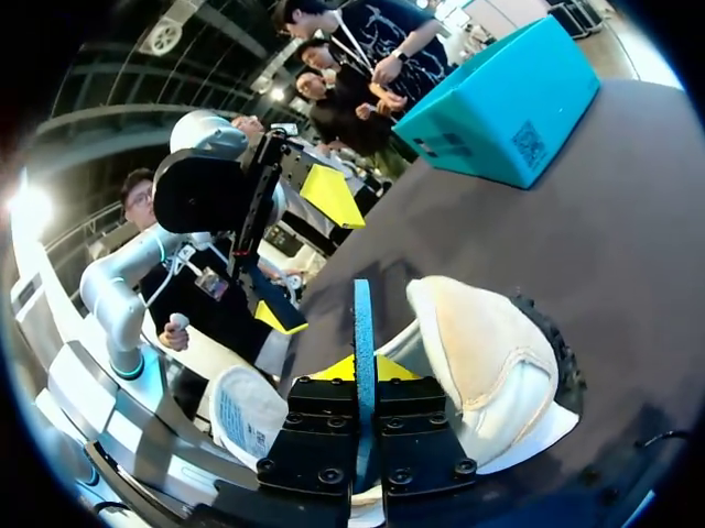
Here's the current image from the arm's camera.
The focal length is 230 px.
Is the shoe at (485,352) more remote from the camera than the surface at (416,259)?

Nope

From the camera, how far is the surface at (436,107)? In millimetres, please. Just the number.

218

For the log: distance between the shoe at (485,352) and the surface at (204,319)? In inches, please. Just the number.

36.6

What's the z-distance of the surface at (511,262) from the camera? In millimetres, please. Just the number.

190

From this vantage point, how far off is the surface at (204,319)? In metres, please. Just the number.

0.703

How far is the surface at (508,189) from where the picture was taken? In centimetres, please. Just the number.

24.7

